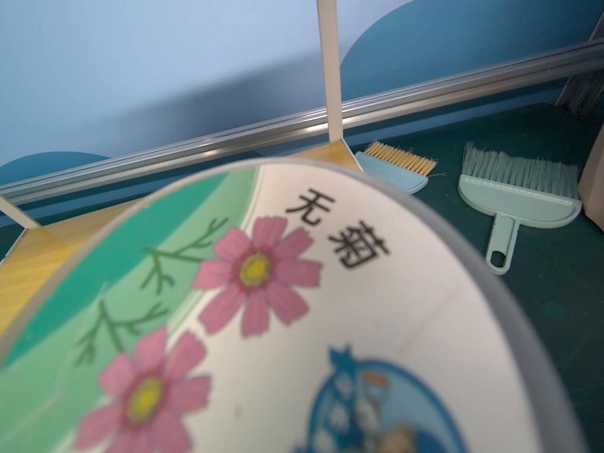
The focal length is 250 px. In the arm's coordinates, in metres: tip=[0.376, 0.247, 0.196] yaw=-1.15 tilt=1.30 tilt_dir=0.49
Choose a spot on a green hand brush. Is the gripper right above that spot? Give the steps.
Green hand brush: pixel (524, 191)
Going straight down, the gripper lands at: (325, 447)
Gap right in the image ≈ 0.284 m
Gap up in the image ≈ 0.223 m
Image right, in the arm's axes = (cos(yaw), sin(yaw)) = (cos(-1.15), sin(-1.15)) = (0.408, -0.913)
Image up, in the arm's axes = (-sin(yaw), cos(yaw)) = (0.913, 0.408)
Move = gap right × image right + gap up × image up = 0.284 × (0.408, -0.913) + 0.223 × (0.913, 0.408) = (0.319, -0.168) m
Target = tip + move = (0.376, 0.247) + (0.319, -0.168) = (0.695, 0.079) m
Length of the move = √(0.319² + (-0.168)²) = 0.361 m
Lined up (within 0.02 m)? 0.361 ≥ 0.02, so no
